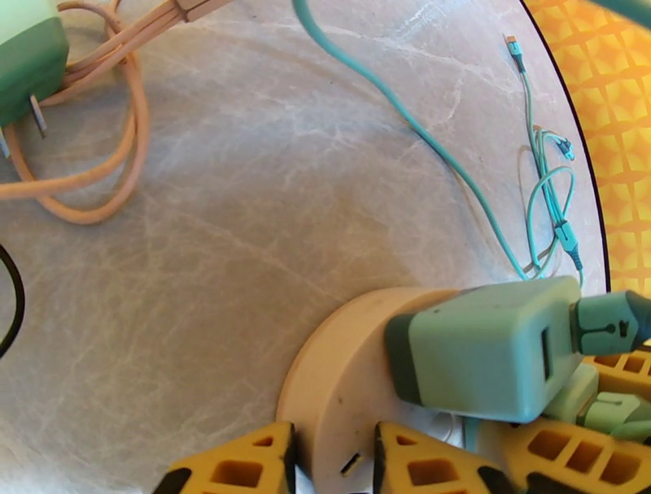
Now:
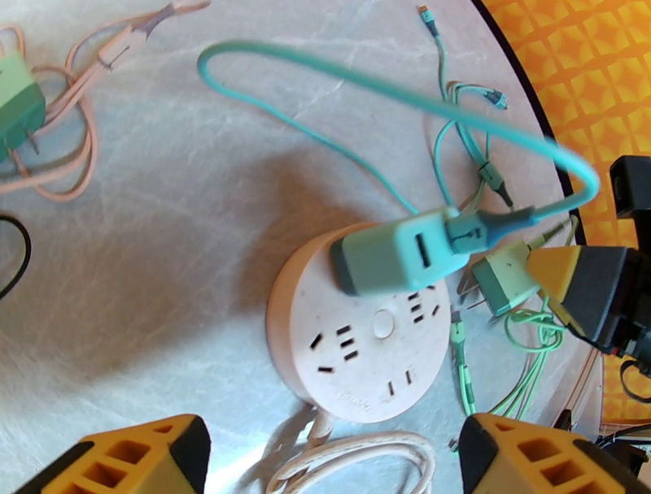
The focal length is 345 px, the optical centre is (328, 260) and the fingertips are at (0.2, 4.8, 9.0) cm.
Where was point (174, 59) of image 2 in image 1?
[266, 33]
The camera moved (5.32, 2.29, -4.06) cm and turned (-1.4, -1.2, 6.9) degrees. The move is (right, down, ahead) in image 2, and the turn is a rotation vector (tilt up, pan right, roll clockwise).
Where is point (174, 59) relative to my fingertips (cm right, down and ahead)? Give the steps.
In image 1: (266, 33)
Lens distortion: too large to triangulate
Depth ≈ 15.0 cm
Right of the camera ≈ -8.6 cm
Down from the camera ≈ -11.2 cm
Offset = (right, down, depth) − fingertips = (-8.6, -11.2, 15.0) − (0.2, 4.8, 9.0) = (-8.8, -16.0, 6.0) cm
Is that point where the fingertips would close? no
